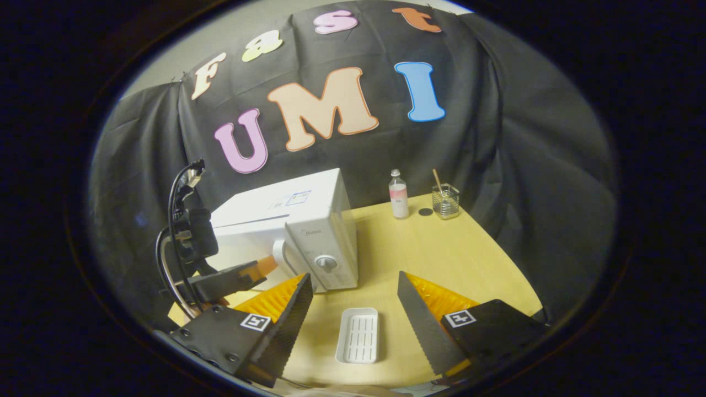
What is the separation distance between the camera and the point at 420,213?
0.626 meters

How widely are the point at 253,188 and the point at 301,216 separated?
0.606m

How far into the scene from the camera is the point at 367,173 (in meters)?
0.691

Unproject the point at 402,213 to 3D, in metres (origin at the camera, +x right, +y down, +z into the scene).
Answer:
(0.171, 0.040, 0.605)

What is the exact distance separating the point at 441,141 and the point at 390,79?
1.127ft

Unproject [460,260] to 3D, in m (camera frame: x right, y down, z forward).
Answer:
(0.281, 0.171, 0.378)

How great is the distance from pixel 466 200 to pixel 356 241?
589 millimetres

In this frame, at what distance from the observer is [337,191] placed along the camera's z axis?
1.292ft

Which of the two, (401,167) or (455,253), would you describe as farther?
(401,167)

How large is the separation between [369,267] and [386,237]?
0.139m

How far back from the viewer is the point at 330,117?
0.574 metres

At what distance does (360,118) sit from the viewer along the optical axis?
0.575 meters

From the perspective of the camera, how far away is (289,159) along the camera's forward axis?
2.184 feet

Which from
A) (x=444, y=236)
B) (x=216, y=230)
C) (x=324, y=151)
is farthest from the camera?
(x=324, y=151)

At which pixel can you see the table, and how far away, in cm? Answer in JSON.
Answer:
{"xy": [440, 254], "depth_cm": 42.2}

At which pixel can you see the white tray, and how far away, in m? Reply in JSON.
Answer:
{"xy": [358, 334], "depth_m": 0.250}

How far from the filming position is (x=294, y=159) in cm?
66.6

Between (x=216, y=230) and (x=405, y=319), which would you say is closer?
(x=405, y=319)

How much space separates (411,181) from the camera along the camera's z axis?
70.0 centimetres
